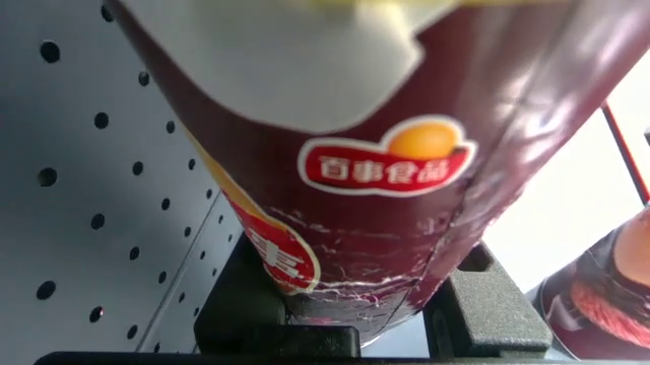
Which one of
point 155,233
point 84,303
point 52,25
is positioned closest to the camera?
point 52,25

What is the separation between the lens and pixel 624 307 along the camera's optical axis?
0.160m

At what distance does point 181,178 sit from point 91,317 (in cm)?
6.4

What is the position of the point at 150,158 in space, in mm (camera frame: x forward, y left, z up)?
(133, 70, 11)

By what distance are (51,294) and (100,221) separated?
0.026m

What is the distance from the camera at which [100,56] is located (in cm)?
10.5

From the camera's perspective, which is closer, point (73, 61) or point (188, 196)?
point (73, 61)

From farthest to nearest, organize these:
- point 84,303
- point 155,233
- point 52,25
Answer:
point 155,233, point 84,303, point 52,25

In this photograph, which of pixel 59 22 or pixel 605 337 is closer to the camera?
pixel 59 22

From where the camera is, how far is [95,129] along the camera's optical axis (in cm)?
10.8

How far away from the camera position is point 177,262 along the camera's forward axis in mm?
161

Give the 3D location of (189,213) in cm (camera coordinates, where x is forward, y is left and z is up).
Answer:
(16.5, 6.7, -1.3)

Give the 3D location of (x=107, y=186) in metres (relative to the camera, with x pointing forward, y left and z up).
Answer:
(0.115, 0.076, 0.000)

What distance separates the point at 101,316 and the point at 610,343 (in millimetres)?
237

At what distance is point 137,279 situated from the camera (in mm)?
137

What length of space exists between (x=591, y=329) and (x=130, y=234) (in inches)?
9.13

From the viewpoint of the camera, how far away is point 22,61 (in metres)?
0.085

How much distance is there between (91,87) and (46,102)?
1.5 centimetres

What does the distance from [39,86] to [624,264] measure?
24.4 cm

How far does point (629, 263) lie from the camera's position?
0.522 ft

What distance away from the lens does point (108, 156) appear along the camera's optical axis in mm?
114

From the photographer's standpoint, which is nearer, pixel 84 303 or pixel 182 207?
pixel 84 303

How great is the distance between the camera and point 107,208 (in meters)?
0.116
